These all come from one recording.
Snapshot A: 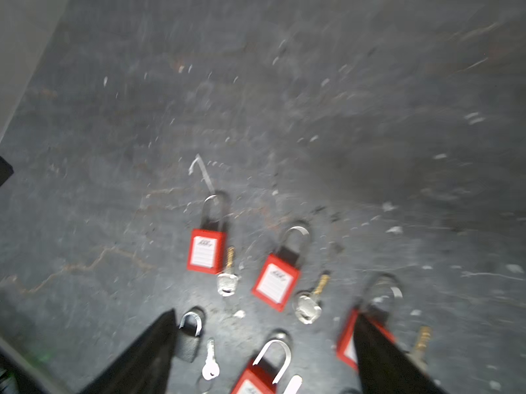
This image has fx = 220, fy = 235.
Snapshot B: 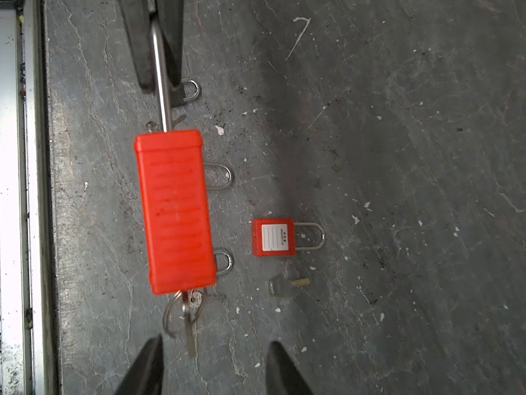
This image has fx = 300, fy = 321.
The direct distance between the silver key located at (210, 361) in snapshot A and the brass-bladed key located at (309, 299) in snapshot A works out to 13.5 centimeters.
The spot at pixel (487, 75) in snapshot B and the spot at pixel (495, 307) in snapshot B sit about 30.2 centimeters from each other.
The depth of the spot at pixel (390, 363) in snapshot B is 39.3 centimeters.
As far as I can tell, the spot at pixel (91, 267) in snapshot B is 29.7 centimeters from the camera.
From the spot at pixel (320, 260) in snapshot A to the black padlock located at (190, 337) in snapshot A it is 17.3 centimeters.
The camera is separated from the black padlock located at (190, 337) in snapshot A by 25.9 centimeters.
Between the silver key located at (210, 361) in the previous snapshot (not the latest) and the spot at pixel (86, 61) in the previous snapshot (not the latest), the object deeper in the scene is the spot at pixel (86, 61) in the previous snapshot (not the latest).
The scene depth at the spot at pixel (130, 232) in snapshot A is 30.6 centimeters.
